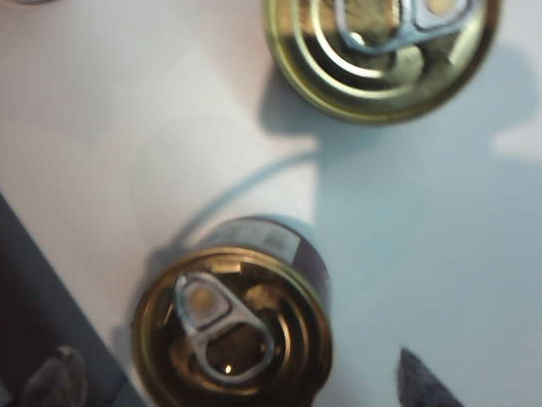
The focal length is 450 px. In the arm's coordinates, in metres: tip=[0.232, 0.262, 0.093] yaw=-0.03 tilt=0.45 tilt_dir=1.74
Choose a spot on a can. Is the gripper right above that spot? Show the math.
Can: at (233, 338)
Spot straight below the gripper: (256, 322)
Offset right in the picture ≈ -0.006 m
Offset up in the picture ≈ -0.006 m
Picture right, in the arm's axes = (cos(yaw), sin(yaw)) = (cos(-0.03), sin(-0.03)) = (1.000, -0.030)
Picture up, in the arm's axes = (-sin(yaw), cos(yaw)) = (0.030, 1.000)
Move = offset right × picture right + offset up × picture up = -0.006 × (1.000, -0.030) + (-0.006) × (0.030, 1.000) = (-0.006, -0.006) m
New position = tip + move = (0.232, 0.262) + (-0.006, -0.006) = (0.226, 0.256) m
Distance to move = √((-0.006)² + (-0.006)²) = 0.008 m
Lined up (within 0.02 m)? 0.008 < 0.02, so yes
